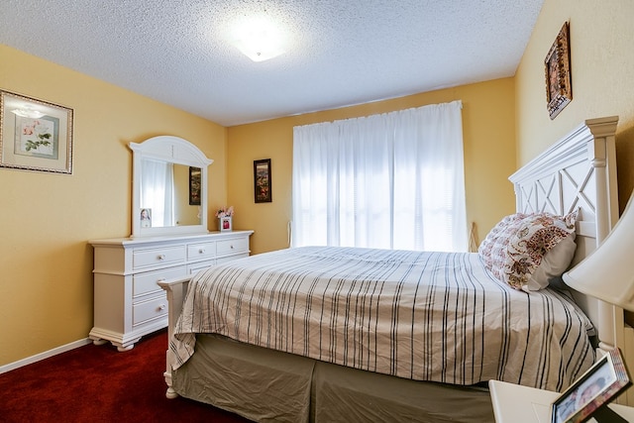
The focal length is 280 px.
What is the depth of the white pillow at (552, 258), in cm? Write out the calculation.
Endpoints: (575, 235), (522, 289)
Actual span: about 31.0 cm
Span in pixels = sqrt((575 - 522)^2 + (289 - 235)^2) = 76 px
Depth = focal length * actual span / span in pixels = 280 * 31.0 / 76 = 114.2 cm
